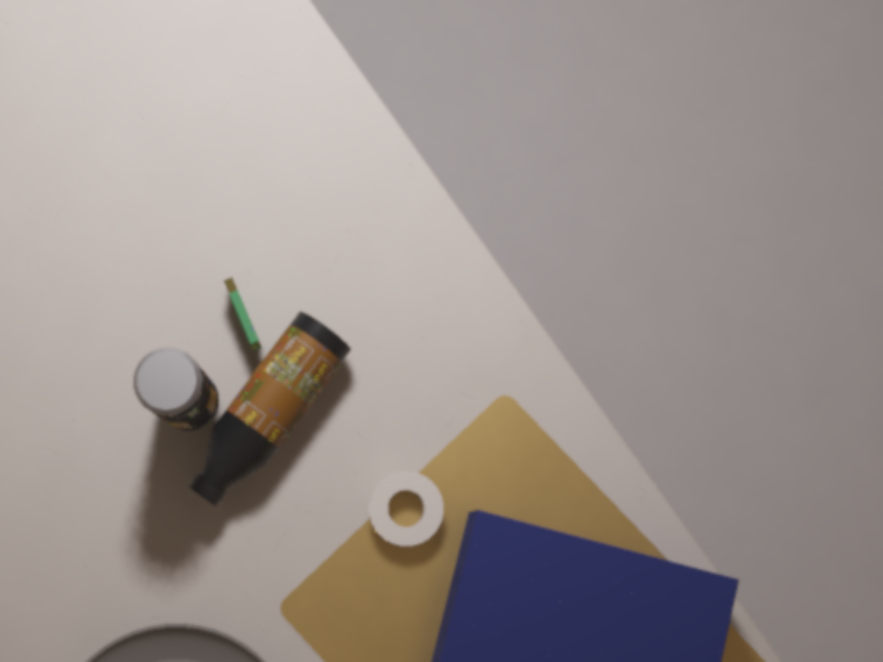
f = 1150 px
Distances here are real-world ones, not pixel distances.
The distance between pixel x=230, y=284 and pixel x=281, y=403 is 11.6 centimeters.
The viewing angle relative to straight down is 12°.
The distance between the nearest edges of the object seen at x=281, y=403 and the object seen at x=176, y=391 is 0.8 centimeters.
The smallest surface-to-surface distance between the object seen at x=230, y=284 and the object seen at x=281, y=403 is 1.1 centimeters.
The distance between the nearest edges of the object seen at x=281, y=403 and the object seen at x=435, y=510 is 8.6 centimeters.
